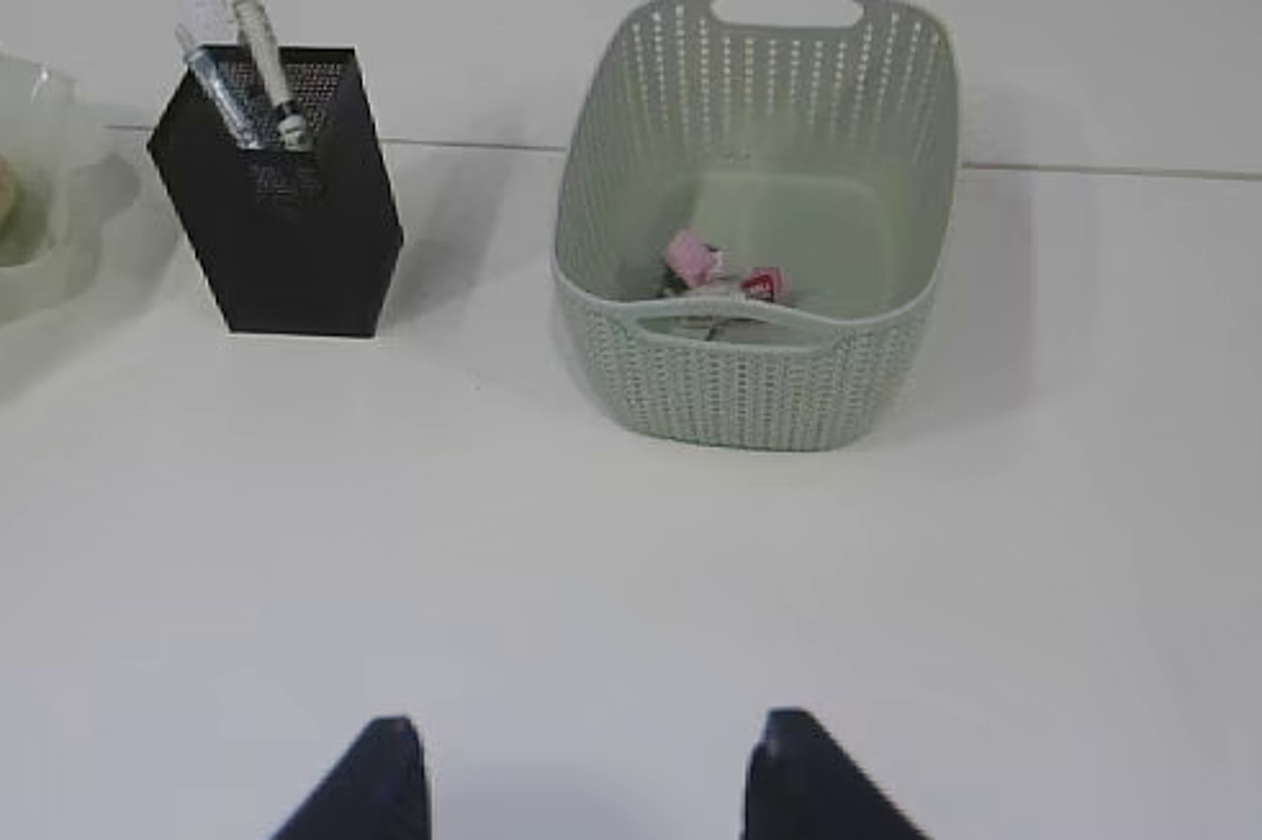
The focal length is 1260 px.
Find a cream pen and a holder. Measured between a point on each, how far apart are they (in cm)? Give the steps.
Cream pen: at (253, 19), depth ≈ 53.4 cm
Holder: at (296, 237), depth ≈ 54.9 cm
Offset across the image ≈ 9.0 cm
Depth offset = 54.9 - 53.4 = 1.5 cm
Straight-line distance = sqrt(offset across the image^2 + depth offset^2) = sqrt(9.0^2 + 1.5^2) = 9.1 cm
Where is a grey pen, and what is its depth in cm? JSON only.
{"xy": [201, 60], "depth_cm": 54.8}
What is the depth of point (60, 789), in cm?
46.6
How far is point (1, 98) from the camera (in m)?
0.673
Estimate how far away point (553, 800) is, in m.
0.446
